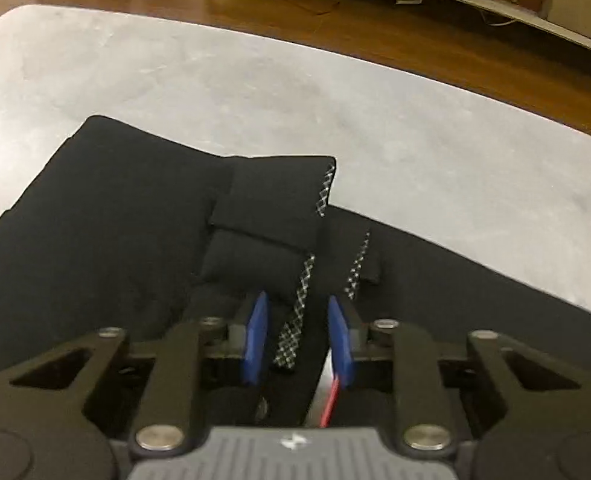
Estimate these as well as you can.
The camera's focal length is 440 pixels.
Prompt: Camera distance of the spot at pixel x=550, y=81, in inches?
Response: I'd say 39.4 in.

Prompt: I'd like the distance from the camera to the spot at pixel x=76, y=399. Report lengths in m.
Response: Depth: 0.063 m.

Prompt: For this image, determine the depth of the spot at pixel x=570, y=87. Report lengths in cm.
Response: It's about 99.4 cm away.

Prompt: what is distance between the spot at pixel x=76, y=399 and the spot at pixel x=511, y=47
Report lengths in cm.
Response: I'd say 134.9 cm.

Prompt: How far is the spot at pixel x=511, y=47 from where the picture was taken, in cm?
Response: Its depth is about 109.7 cm.

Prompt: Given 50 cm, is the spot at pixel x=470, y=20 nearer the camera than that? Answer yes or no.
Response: No.

